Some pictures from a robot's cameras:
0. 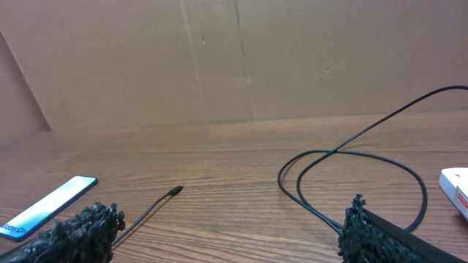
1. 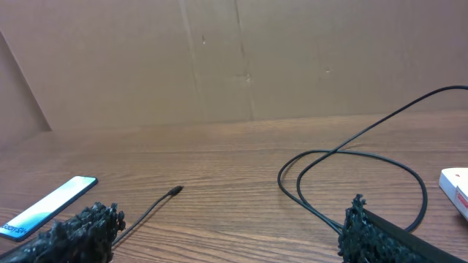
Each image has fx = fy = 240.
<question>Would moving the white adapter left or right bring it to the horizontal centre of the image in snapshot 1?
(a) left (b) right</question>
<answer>(a)</answer>
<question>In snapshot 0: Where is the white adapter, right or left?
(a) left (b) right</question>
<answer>(b)</answer>
